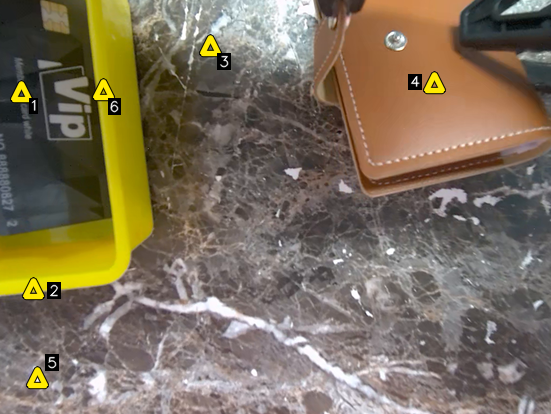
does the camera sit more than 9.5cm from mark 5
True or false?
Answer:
True
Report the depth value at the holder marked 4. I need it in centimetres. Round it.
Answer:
Approximately 11cm
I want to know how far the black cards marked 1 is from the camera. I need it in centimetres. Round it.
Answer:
Approximately 15cm
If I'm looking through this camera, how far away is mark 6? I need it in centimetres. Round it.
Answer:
Approximately 14cm
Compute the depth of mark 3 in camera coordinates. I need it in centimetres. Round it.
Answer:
Approximately 17cm
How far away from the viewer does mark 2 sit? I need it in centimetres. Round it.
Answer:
Approximately 15cm
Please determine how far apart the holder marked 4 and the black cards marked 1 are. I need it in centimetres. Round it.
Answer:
Approximately 16cm
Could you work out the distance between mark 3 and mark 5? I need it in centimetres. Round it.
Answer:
Approximately 18cm
